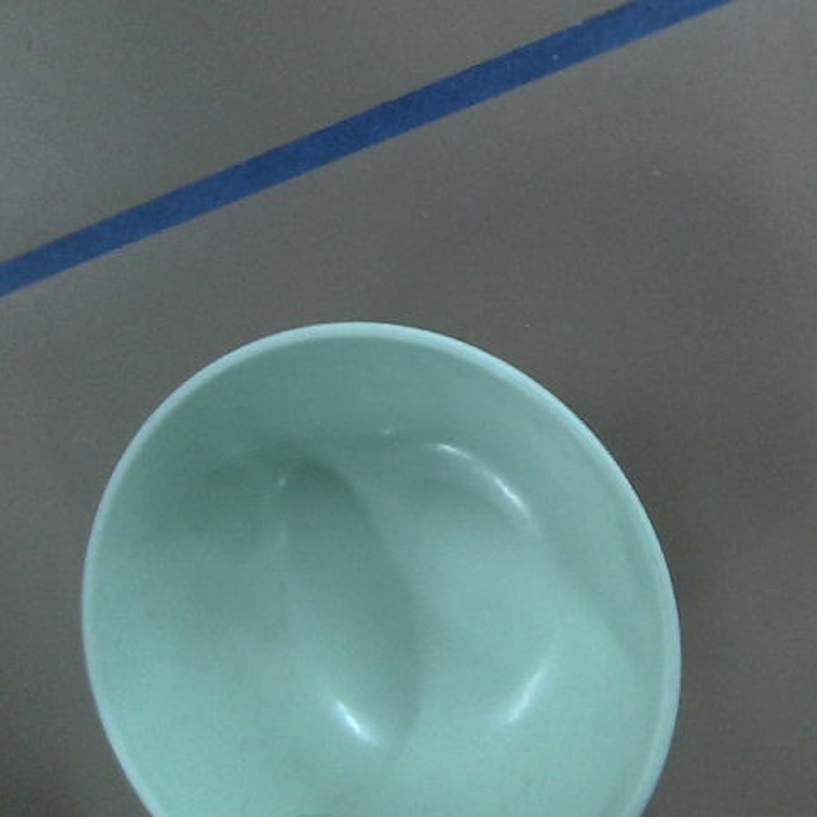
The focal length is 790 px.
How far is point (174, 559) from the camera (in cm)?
19.6
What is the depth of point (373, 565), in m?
0.212
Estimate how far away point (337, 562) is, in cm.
21.3
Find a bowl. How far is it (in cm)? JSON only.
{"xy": [380, 596], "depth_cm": 21.1}
